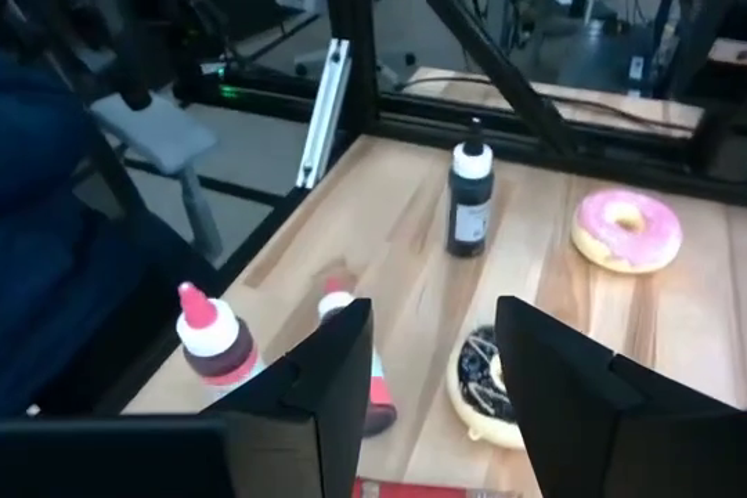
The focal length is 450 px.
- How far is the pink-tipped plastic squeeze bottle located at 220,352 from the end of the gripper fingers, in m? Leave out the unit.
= 0.158
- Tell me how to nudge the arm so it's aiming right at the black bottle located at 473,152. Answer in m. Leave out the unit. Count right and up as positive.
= 0.039, 0.006
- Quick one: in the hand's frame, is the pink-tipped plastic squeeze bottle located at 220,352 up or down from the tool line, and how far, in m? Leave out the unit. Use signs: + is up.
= -0.073
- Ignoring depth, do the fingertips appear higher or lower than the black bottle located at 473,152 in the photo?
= lower
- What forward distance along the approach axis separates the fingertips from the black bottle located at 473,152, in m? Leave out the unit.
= 0.222
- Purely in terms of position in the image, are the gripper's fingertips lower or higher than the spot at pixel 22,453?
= higher
